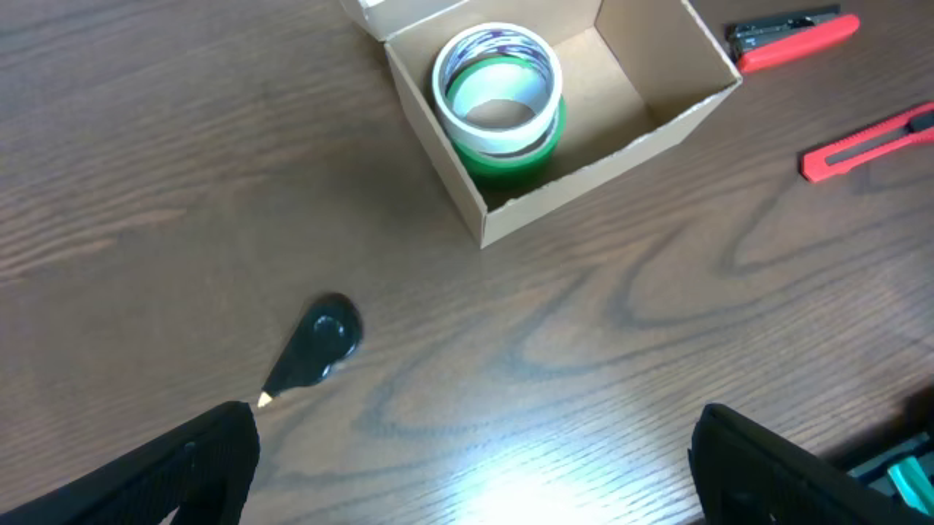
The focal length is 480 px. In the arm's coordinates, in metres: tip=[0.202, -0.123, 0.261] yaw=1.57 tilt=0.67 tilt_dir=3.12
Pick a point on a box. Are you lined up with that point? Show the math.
Box: at (650, 72)
Spot straight below the gripper: (463, 382)
Gap right in the picture ≈ 0.148 m
Gap up in the picture ≈ 0.242 m
Picture right, in the arm's axes = (cos(yaw), sin(yaw)) = (cos(1.57), sin(1.57)) = (0.001, 1.000)
Picture up, in the arm's axes = (-sin(yaw), cos(yaw)) = (-1.000, 0.001)
Move = gap right · picture right + gap up · picture up = 0.148 · (0.001, 1.000) + 0.242 · (-1.000, 0.001) = (-0.242, 0.148) m
New position = tip + move = (0.202, -0.123) + (-0.242, 0.148) = (-0.040, 0.025) m
Length of the move = √((-0.242)² + 0.148²) = 0.284 m
Lined up (within 0.02 m)? 0.284 ≥ 0.02, so no
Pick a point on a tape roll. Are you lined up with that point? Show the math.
Tape roll: at (493, 38)
Spot straight below the gripper: (463, 382)
Gap right in the picture ≈ 0.020 m
Gap up in the picture ≈ 0.238 m
Picture right, in the arm's axes = (cos(yaw), sin(yaw)) = (cos(1.57), sin(1.57)) = (0.001, 1.000)
Picture up, in the arm's axes = (-sin(yaw), cos(yaw)) = (-1.000, 0.001)
Move = gap right · picture right + gap up · picture up = 0.020 · (0.001, 1.000) + 0.238 · (-1.000, 0.001) = (-0.238, 0.020) m
New position = tip + move = (0.202, -0.123) + (-0.238, 0.020) = (-0.036, -0.103) m
Length of the move = √((-0.238)² + 0.020²) = 0.239 m
Lined up (within 0.02 m)? 0.239 ≥ 0.02, so no
